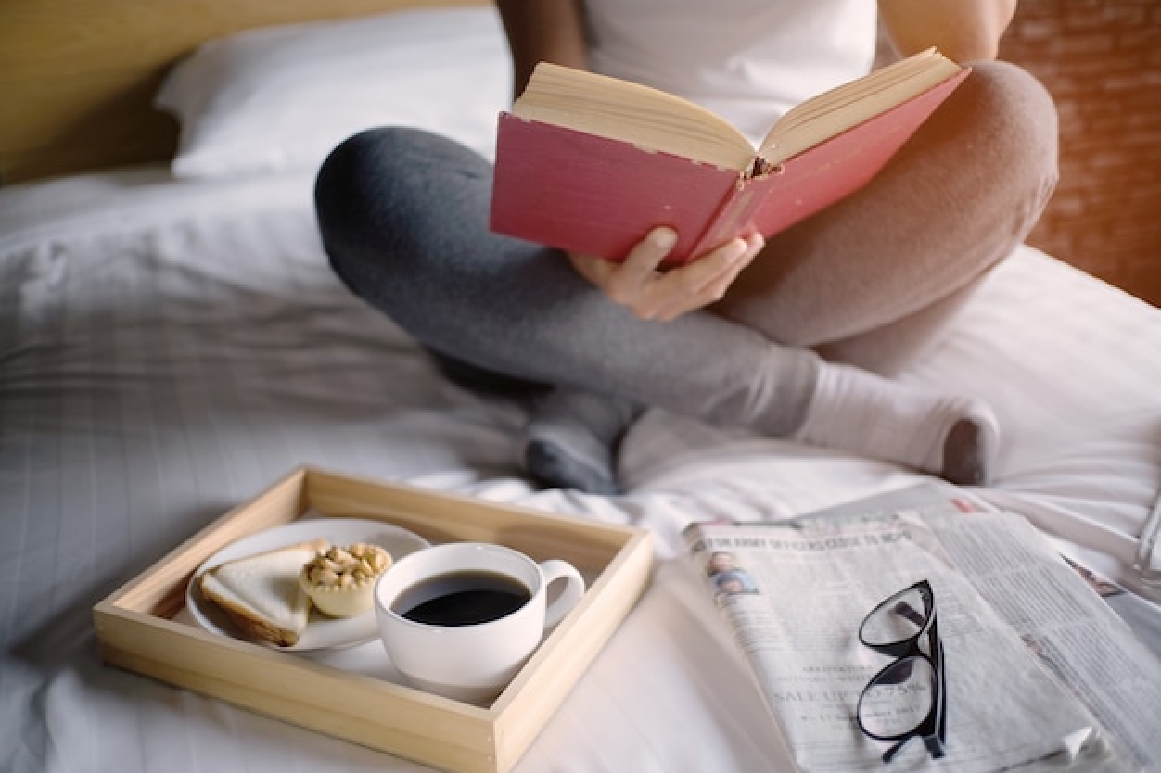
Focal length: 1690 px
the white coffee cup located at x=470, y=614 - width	11.7 cm
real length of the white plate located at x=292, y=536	15.8 cm
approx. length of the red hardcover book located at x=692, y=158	29.9 cm
